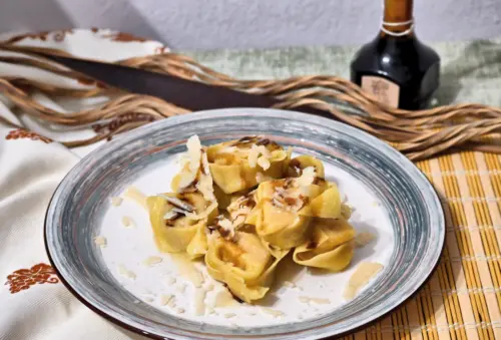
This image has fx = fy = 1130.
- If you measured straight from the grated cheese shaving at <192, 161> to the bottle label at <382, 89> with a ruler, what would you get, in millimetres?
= 230
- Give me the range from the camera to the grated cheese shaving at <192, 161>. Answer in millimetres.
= 784
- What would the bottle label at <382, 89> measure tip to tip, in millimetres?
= 35
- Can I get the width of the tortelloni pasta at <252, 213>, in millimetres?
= 140
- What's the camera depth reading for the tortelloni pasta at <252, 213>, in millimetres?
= 756
